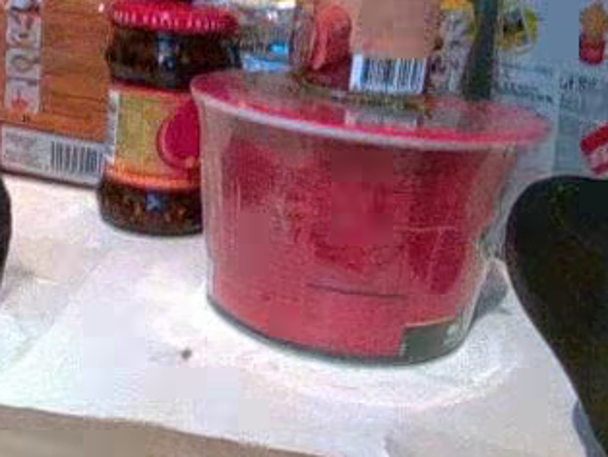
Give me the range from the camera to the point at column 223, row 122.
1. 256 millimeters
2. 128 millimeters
1
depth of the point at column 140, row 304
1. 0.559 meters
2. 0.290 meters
2
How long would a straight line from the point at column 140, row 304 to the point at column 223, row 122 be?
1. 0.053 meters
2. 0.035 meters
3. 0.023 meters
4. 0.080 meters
4
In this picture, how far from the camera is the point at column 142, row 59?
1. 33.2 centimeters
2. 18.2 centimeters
1
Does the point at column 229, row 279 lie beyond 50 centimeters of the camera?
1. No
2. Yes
1
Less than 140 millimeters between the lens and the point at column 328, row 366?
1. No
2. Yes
1
